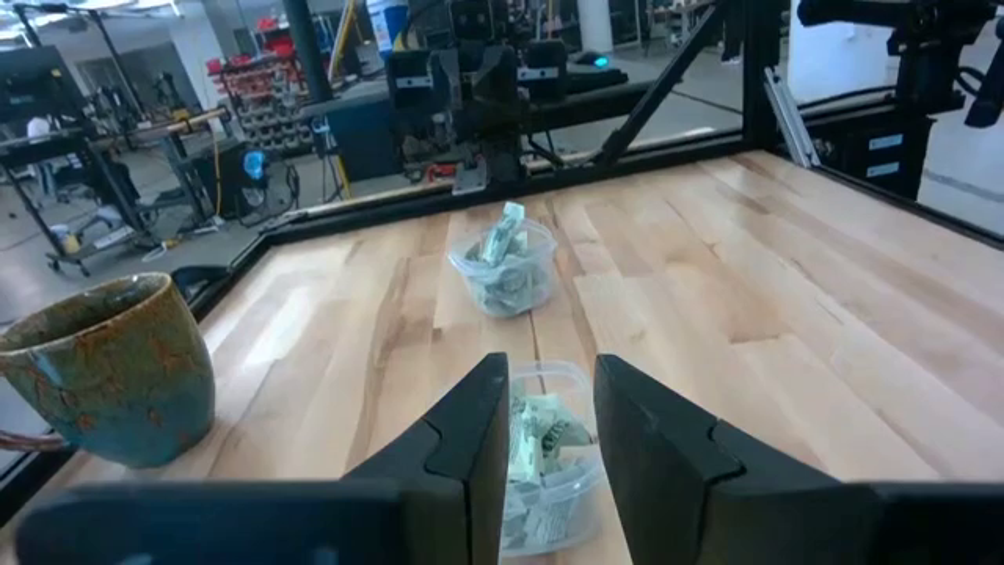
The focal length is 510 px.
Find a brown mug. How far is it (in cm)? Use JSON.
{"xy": [105, 366], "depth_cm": 29.6}
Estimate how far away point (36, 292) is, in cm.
299.3
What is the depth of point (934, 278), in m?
0.36
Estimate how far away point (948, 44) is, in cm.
64.2
